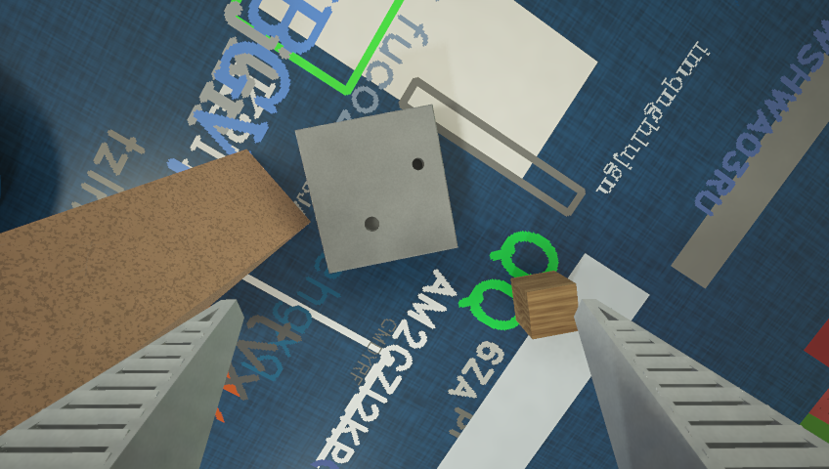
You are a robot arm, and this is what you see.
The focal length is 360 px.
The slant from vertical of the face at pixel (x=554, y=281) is 1°.
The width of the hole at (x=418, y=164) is 0.5cm.
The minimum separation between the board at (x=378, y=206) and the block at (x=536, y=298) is 3.6cm.
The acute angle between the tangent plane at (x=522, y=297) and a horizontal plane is 90°.
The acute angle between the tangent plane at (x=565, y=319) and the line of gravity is 90°.
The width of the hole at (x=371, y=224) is 0.7cm.
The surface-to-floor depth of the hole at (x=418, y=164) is 1.1cm.
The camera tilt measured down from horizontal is 80°.
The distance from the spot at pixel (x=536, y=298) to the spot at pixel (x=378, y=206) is 8.3cm.
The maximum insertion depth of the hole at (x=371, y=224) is 0.5cm.
